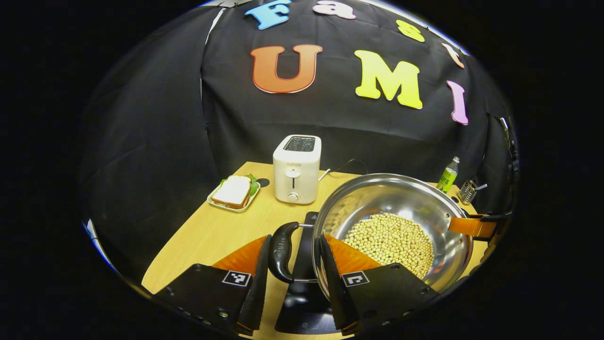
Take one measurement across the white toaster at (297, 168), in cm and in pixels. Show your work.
Real size ≈ 10.9 cm
Endpoints: (274, 167), (318, 170)
Apparent size = √((318 − 274)² + (170 − 167)²) = 44 px
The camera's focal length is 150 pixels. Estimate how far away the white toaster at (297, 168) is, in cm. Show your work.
Distance = focal length × real size / apparent size = 150 × 10.9 / 44 = 37.2 cm
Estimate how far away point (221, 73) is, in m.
0.478
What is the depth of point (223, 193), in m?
0.386
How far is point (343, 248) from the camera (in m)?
0.107
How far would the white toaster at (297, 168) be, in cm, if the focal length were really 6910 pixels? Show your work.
Distance = focal length × real size / apparent size = 6910 × 10.9 / 44 = 1711.8 cm
